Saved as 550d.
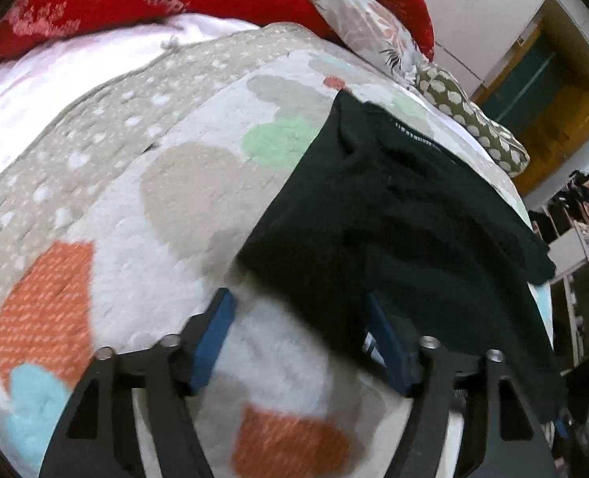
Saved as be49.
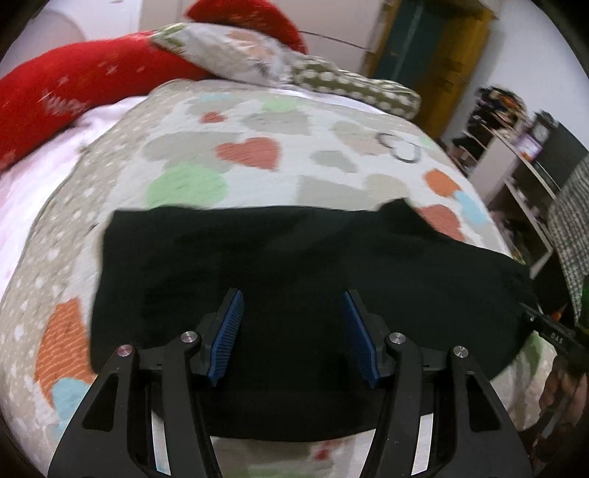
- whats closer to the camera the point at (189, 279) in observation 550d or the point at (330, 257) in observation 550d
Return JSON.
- {"estimate": "point at (189, 279) in observation 550d"}
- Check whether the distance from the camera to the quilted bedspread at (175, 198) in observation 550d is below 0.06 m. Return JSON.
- {"estimate": false}
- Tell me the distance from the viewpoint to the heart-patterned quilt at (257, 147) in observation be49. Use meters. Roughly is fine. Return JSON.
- {"estimate_m": 0.30}
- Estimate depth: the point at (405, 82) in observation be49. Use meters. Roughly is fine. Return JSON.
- {"estimate_m": 2.25}
